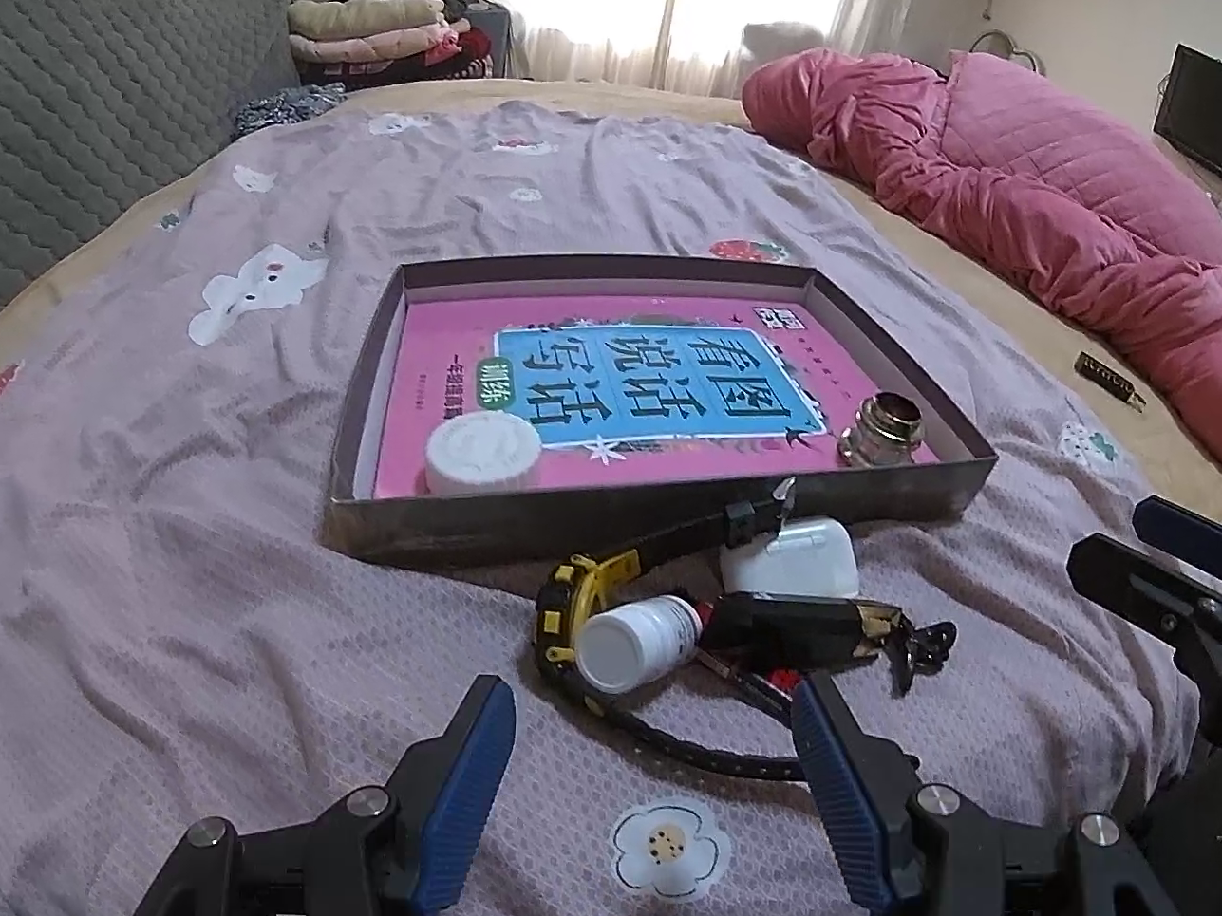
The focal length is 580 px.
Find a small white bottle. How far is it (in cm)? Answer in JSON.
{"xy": [636, 643], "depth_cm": 17.1}
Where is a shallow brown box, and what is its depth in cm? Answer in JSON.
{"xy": [653, 518], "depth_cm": 22.1}
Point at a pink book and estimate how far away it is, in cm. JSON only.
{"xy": [627, 384], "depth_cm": 30.0}
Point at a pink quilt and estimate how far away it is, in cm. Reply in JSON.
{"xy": [1044, 195], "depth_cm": 60.0}
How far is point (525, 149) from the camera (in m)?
0.62
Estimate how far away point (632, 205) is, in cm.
51.5
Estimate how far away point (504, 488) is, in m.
0.22
